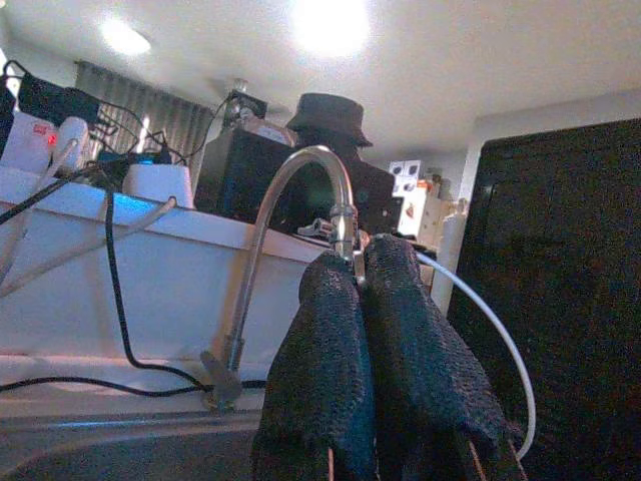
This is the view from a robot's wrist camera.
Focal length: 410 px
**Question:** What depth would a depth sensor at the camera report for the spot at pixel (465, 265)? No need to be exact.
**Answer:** About 0.60 m.

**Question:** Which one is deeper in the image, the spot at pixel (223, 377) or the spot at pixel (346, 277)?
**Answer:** The spot at pixel (223, 377).

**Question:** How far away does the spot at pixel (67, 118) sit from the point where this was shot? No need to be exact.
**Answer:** About 0.44 m.

